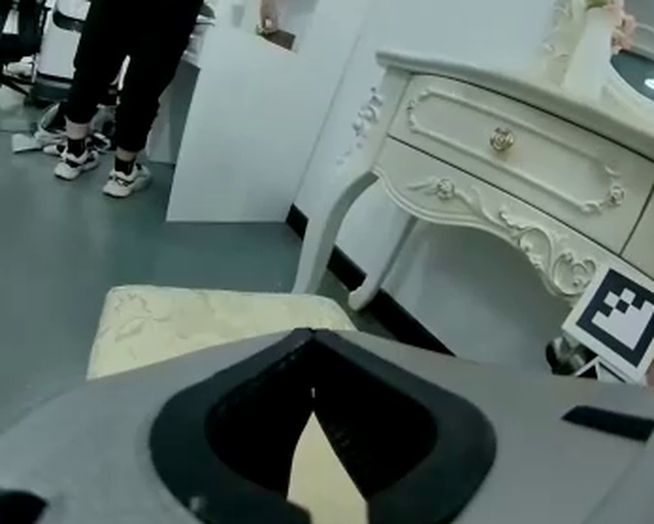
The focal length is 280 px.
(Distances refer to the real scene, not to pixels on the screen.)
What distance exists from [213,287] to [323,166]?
0.676 meters

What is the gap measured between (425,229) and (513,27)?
0.686 m

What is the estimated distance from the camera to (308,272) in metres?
0.667

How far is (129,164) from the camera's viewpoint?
93.7 centimetres

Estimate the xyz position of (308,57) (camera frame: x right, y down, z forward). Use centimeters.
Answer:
(-6.4, -76.2, 88.1)

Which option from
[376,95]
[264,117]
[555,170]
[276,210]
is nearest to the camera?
[555,170]

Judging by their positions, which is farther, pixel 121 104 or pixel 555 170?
pixel 121 104

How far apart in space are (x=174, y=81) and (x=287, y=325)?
56.36 inches

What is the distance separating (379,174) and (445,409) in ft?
1.538

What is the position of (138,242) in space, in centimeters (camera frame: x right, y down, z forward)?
(-62.7, -4.0, 84.3)

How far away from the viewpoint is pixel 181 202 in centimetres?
98.3

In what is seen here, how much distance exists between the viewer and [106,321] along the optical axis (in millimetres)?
197

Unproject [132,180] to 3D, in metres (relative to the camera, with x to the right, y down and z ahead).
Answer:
(-0.805, -0.305, 0.989)

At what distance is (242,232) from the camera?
115.3 cm

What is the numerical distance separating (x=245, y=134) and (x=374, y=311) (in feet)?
2.662

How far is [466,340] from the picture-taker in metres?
0.858

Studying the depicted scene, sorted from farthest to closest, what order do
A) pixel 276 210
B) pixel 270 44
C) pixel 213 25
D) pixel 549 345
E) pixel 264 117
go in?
pixel 276 210 > pixel 264 117 > pixel 270 44 > pixel 213 25 > pixel 549 345

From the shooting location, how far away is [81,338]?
52.9 centimetres

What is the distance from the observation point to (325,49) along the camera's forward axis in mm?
898

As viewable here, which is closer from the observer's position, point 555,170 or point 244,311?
point 244,311

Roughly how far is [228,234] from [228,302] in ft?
2.974

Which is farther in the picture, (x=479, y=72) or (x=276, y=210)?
(x=276, y=210)

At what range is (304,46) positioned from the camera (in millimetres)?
841
